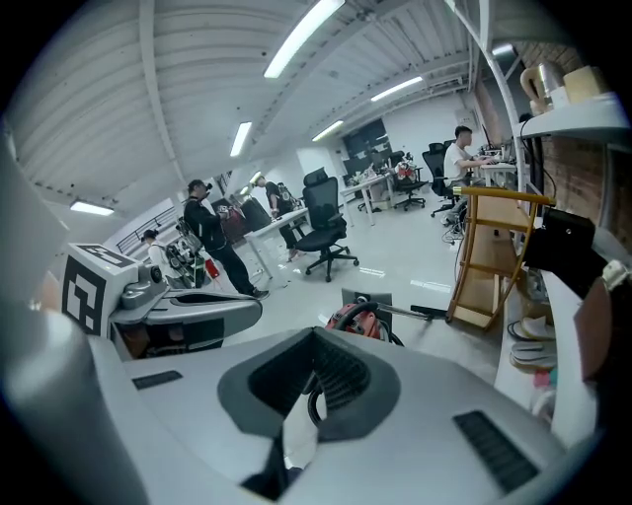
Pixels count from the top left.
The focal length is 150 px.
The picture puts pixel (202, 148) at a depth of 2.35 metres.
Of pixel (189, 310) and pixel (231, 265), the one with the larger depth is pixel (231, 265).
The estimated depth of pixel (392, 272) from the camera is 1.35 metres.
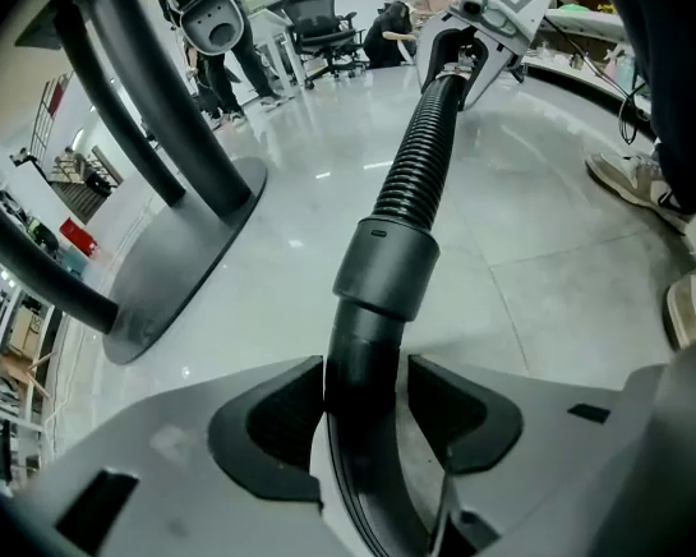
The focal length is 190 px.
The picture puts pixel (468, 332) at a depth of 0.12 metres.
Of pixel (464, 325) and pixel (323, 268), the one with the larger depth is pixel (323, 268).
The estimated depth of pixel (456, 305) from the camera is 0.13 metres.
